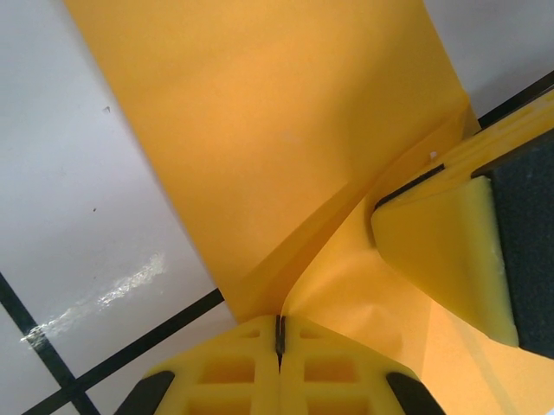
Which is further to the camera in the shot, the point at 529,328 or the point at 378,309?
the point at 378,309

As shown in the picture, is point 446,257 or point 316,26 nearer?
point 446,257

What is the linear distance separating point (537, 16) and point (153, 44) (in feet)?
0.402

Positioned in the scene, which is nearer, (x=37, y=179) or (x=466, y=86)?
(x=37, y=179)

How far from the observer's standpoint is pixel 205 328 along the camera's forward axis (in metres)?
0.093

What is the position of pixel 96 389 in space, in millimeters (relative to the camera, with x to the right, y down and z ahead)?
(-46, 47, 88)

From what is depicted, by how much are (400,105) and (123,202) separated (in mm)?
84

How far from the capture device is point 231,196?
3.70 inches

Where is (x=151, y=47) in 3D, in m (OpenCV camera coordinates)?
(-0.033, -0.043, 0.091)

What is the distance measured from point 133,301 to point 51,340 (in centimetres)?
2.2

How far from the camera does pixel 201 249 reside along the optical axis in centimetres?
9.3

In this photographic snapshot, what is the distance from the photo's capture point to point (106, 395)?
0.088 meters

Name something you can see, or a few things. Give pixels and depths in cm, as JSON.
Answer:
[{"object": "paper", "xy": [277, 130], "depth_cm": 9.6}]

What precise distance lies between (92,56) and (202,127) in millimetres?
33

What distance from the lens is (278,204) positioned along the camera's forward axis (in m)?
0.096

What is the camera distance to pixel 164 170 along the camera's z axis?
91mm

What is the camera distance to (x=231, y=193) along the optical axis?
94 millimetres

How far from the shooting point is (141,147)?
0.090m
